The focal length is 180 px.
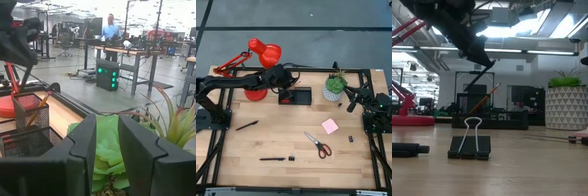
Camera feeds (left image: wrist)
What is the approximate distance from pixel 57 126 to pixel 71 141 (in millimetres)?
460

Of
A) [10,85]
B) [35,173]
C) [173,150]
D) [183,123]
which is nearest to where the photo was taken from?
[35,173]

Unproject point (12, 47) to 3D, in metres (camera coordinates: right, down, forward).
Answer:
(-0.169, -0.101, 0.339)

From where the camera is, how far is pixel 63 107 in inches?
25.75

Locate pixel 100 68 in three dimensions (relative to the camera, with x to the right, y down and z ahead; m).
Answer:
(0.044, -0.603, 3.587)

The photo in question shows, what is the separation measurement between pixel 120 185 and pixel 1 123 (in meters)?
0.44

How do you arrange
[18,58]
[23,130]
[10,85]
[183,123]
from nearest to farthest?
1. [183,123]
2. [18,58]
3. [23,130]
4. [10,85]

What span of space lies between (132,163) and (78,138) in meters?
0.03

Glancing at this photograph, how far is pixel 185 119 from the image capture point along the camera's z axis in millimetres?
185

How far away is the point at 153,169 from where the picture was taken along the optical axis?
0.06m

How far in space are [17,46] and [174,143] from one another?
329 mm

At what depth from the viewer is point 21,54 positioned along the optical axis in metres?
0.35

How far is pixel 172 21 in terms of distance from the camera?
164.73 inches

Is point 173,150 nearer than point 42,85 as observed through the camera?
Yes

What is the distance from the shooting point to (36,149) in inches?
15.20

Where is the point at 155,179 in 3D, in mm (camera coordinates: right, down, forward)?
(20, 28, 61)

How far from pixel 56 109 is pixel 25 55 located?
31.1 centimetres

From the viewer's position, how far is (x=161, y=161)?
58mm

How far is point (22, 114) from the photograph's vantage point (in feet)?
1.26

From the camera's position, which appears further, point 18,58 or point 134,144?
point 18,58

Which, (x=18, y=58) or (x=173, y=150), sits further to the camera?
(x=18, y=58)

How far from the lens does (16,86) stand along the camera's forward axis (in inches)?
22.49

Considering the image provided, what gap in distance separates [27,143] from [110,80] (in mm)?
3175
